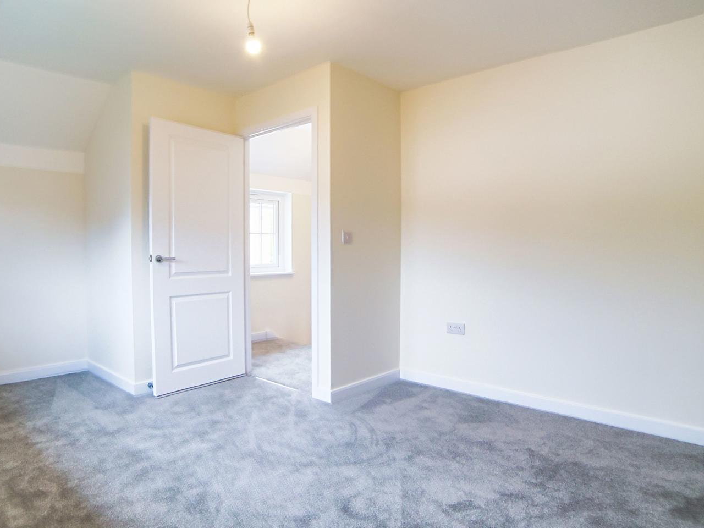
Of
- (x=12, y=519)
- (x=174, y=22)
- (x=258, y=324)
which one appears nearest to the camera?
(x=12, y=519)

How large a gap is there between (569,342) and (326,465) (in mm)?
1801

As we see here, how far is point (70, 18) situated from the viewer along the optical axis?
7.66 feet

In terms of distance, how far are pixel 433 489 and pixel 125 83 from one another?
3331mm

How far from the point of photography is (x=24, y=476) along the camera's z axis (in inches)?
78.5

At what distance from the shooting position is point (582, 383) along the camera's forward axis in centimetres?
299

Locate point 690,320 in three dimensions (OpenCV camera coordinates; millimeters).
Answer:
(1876, 317, 2675)

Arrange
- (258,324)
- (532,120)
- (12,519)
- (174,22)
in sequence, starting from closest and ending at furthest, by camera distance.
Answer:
(12,519) < (174,22) < (532,120) < (258,324)

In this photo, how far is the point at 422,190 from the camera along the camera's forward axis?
11.8 feet

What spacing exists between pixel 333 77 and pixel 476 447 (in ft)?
8.20

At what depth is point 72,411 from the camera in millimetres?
2820

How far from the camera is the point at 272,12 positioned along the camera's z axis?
2.37 metres

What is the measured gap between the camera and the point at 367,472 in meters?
2.18

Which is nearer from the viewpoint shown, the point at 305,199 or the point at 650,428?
the point at 650,428

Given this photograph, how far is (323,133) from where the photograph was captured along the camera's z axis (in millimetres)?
3085

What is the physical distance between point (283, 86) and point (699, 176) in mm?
2683

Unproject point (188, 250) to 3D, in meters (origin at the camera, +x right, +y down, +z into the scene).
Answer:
(-1.26, -0.10, 3.29)

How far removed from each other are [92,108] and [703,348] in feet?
14.6

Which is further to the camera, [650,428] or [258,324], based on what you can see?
[258,324]

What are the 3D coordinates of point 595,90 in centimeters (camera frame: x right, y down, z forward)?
(149, -108, 290)

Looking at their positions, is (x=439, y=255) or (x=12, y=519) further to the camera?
(x=439, y=255)

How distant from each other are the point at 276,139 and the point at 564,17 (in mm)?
3058

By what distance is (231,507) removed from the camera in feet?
6.03
